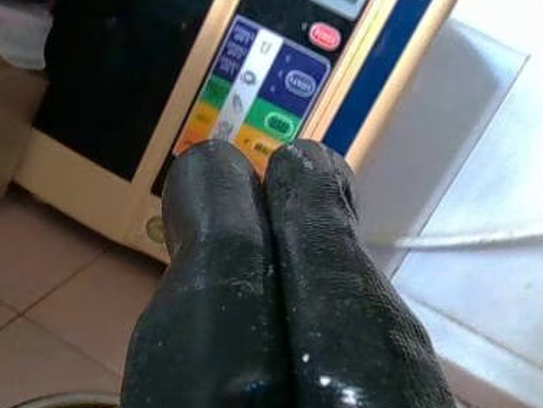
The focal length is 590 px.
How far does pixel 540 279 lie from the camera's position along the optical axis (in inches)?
22.08

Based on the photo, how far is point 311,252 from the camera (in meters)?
0.071

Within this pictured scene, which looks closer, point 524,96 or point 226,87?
point 226,87

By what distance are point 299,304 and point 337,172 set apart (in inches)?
1.30

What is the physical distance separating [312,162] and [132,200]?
32.3 centimetres

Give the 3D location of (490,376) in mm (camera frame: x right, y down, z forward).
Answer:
(207, 164, 587)

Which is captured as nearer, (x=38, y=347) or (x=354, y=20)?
(x=38, y=347)

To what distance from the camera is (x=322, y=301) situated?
0.064m

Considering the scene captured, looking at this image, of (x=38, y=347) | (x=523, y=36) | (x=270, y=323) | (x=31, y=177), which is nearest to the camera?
(x=270, y=323)

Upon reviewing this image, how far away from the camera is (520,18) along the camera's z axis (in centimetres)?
51.7

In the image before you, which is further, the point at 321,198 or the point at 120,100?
the point at 120,100

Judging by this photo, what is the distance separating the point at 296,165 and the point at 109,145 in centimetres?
32.2

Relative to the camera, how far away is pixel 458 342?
581 millimetres

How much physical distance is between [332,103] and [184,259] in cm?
31.7

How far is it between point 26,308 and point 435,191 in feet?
1.218

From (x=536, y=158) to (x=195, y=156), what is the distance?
0.507 meters

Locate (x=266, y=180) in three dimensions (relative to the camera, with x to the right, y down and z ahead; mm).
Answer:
(-1, -4, 98)

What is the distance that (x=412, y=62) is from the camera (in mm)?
370

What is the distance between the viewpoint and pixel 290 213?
0.261ft

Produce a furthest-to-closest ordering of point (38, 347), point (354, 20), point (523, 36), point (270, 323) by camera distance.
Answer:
point (523, 36) > point (354, 20) > point (38, 347) > point (270, 323)

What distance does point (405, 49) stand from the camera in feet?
1.203

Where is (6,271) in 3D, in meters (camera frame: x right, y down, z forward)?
(-0.163, 0.042, 0.350)

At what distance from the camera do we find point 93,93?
384 mm
